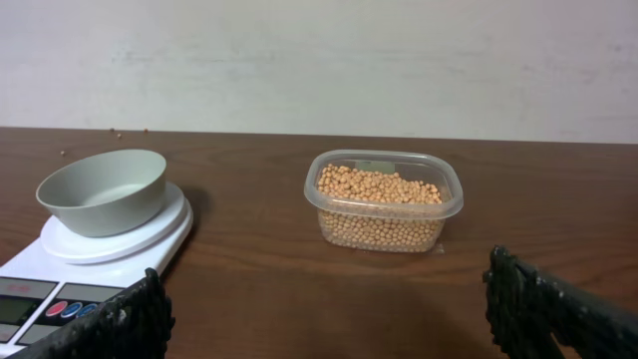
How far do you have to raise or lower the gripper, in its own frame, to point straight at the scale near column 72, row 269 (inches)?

5.3 inches down

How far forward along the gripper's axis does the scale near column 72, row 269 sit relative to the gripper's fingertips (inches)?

6.6 inches

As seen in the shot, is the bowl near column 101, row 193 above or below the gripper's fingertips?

above

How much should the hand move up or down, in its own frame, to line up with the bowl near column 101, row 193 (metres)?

0.104 metres down

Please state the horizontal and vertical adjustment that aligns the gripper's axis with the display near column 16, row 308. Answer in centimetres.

25.8 centimetres to the left / 14.5 centimetres down

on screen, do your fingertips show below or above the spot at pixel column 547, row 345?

above

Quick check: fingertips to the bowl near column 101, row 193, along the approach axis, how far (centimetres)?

26.4 centimetres

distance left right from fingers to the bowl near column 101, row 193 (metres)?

0.255 metres to the left

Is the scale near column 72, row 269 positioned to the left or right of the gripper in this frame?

left

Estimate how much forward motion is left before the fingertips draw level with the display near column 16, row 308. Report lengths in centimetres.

13.0 centimetres

